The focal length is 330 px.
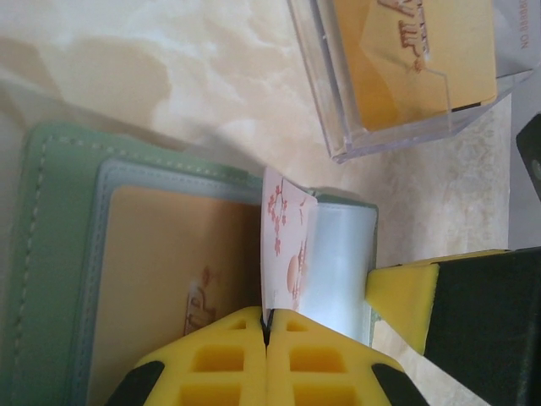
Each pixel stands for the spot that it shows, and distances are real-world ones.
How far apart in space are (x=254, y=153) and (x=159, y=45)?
0.145ft

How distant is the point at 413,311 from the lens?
130 millimetres

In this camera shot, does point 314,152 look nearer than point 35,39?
No

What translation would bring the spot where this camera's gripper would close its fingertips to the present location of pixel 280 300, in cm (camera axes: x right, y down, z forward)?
(0.4, -0.6, 0.7)

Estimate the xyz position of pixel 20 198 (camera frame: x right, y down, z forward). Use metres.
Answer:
(-0.050, -0.002, 0.068)

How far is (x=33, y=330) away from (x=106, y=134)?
0.148 feet

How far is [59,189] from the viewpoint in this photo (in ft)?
0.233

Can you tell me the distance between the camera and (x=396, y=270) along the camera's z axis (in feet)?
0.471

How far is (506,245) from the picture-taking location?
19.08 inches

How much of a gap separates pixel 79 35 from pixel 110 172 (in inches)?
1.26

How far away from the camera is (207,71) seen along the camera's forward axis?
101mm

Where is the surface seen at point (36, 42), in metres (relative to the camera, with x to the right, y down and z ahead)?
(-0.048, -0.035, 0.070)

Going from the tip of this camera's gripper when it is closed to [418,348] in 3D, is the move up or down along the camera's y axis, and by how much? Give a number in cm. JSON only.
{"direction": "down", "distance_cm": 2.0}

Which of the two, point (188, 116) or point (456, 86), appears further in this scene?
point (456, 86)

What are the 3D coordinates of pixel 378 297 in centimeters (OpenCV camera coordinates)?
(5.1, 4.1, 15.0)

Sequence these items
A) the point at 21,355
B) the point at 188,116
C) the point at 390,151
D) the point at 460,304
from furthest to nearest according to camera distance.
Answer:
the point at 390,151
the point at 460,304
the point at 188,116
the point at 21,355

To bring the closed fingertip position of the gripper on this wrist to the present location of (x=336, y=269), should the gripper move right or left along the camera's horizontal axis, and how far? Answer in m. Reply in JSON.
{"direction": "right", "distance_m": 0.030}

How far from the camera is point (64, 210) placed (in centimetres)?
7.2

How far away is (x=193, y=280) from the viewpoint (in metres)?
0.095

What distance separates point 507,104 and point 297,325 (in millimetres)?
555

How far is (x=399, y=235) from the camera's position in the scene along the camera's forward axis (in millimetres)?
206

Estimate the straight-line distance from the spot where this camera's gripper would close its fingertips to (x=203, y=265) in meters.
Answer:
0.026

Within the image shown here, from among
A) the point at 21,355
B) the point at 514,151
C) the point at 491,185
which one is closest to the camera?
the point at 21,355

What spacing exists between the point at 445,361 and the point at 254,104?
0.116m

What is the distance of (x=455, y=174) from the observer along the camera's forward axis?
0.956 ft

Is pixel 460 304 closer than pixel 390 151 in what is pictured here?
Yes
